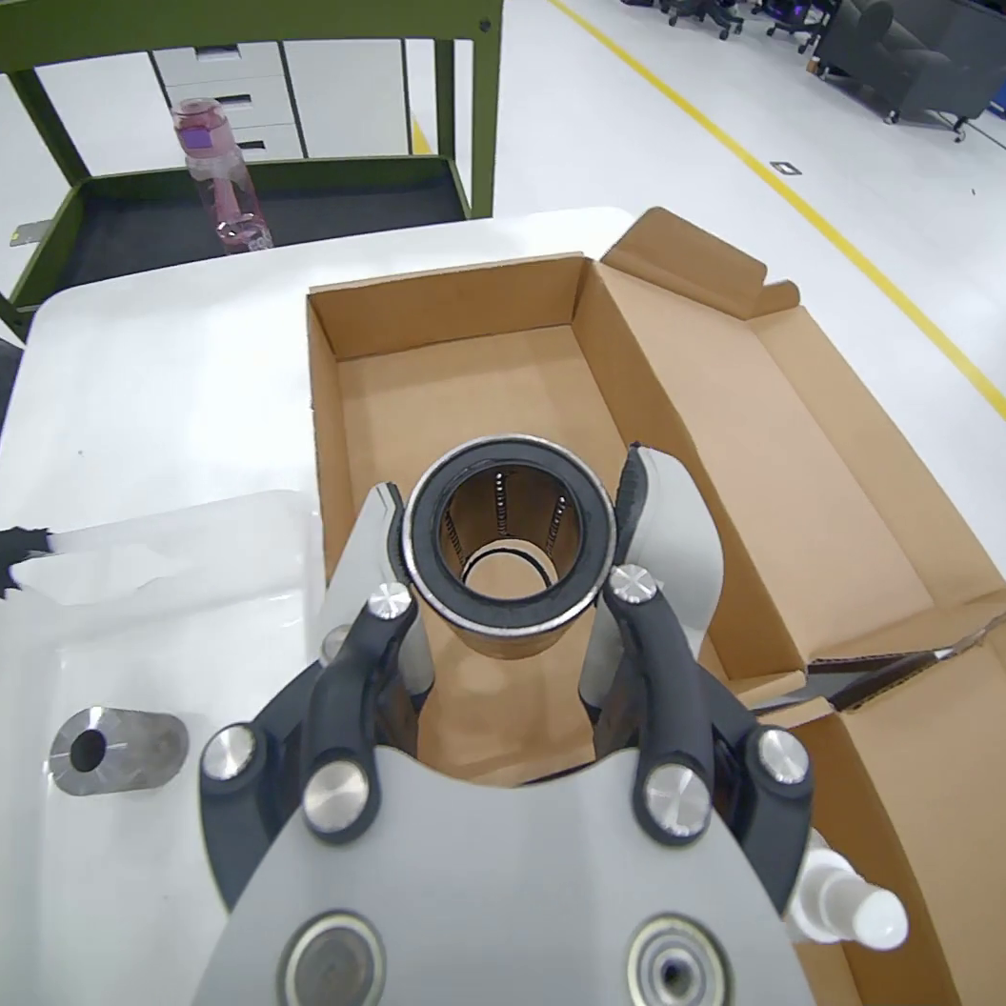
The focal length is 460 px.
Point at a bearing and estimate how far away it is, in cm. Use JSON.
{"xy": [507, 610], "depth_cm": 10.1}
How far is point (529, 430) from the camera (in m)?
0.349
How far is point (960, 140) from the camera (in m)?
2.493
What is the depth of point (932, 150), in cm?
231.8
